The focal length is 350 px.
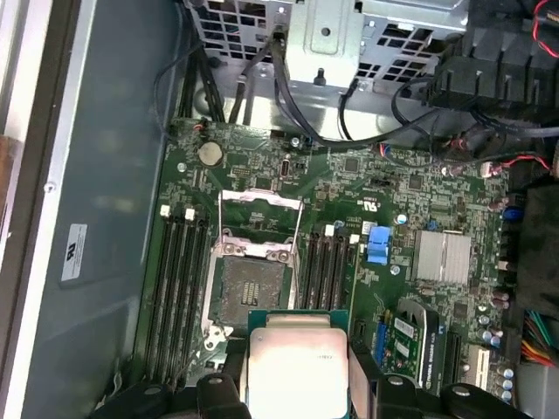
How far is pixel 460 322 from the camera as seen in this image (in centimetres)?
29.7

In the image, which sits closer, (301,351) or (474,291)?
(301,351)

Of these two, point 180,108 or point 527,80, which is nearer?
point 527,80

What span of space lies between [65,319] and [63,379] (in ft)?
0.119

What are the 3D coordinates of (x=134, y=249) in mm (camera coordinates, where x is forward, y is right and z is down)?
(269, -111, 28)

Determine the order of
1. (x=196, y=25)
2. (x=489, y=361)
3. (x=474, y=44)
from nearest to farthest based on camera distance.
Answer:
(x=474, y=44) → (x=196, y=25) → (x=489, y=361)

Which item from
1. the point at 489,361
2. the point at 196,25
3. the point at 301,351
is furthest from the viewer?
the point at 489,361

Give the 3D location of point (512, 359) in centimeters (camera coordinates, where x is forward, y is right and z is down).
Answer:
(28.3, 19.4, 12.1)

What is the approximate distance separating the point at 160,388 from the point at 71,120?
11.8 cm

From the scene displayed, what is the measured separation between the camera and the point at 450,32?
0.237 m

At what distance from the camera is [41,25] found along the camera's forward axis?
32.4 cm

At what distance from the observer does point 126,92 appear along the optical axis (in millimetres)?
219

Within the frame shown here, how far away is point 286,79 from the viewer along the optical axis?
233mm

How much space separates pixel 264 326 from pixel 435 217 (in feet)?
0.701

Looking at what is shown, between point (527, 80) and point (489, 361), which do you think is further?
point (489, 361)

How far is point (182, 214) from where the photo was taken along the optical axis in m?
0.283

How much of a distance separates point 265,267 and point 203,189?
0.085 meters

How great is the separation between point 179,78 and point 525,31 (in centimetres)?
26.8

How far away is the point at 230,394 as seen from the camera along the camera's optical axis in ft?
0.318

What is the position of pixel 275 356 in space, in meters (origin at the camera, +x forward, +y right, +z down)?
(0.146, -0.001, 0.061)

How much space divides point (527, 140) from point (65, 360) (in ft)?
1.241

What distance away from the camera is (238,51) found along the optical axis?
30.1 cm

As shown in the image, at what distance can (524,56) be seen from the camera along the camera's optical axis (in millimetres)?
237
